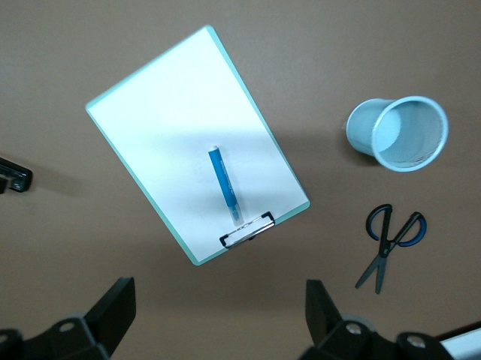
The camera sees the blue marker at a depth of 445 mm.
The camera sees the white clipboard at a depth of 437 mm.
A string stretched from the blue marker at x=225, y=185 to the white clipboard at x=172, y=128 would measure 117 mm.
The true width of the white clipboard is 222 mm.
